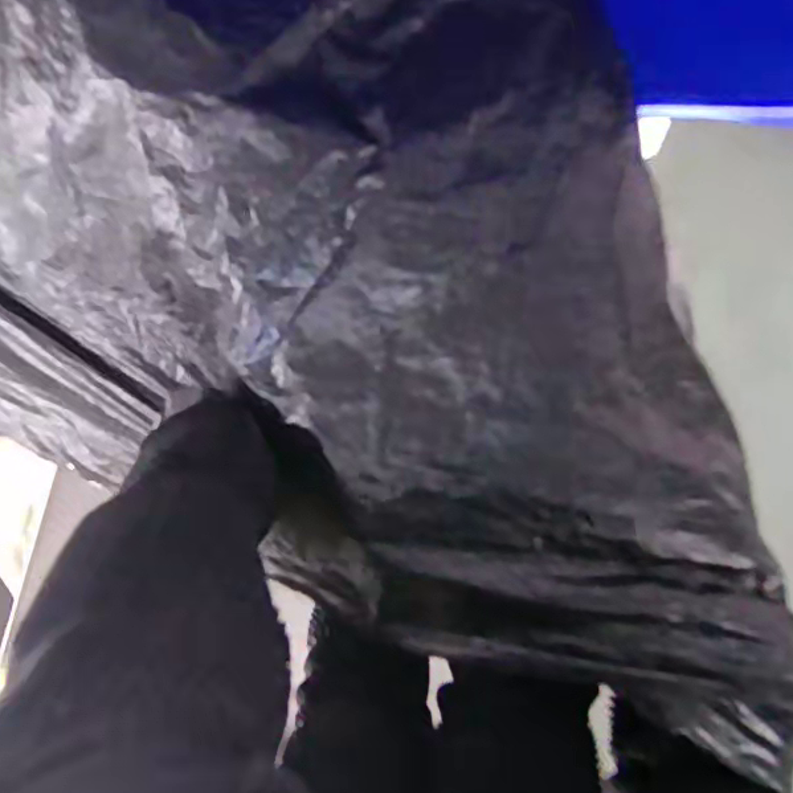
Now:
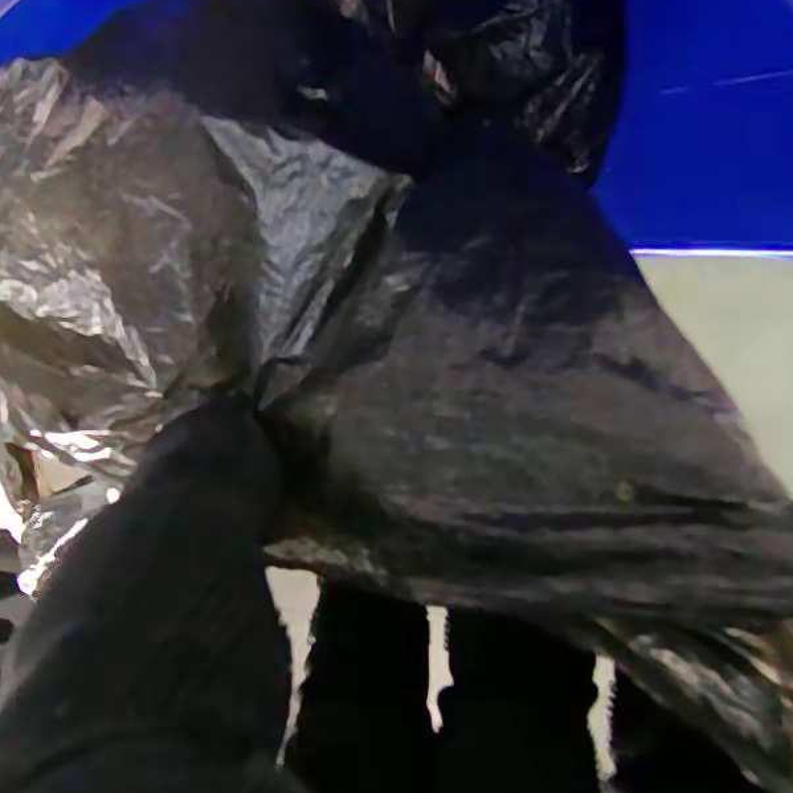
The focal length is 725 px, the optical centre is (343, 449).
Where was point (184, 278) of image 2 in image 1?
moved
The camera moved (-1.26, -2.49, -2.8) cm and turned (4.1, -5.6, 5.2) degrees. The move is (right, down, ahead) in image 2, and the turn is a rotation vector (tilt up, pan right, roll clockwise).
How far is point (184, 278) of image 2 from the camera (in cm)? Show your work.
In image 1: it moved, so can't triangulate
Estimated depth ≈ 10.9 cm
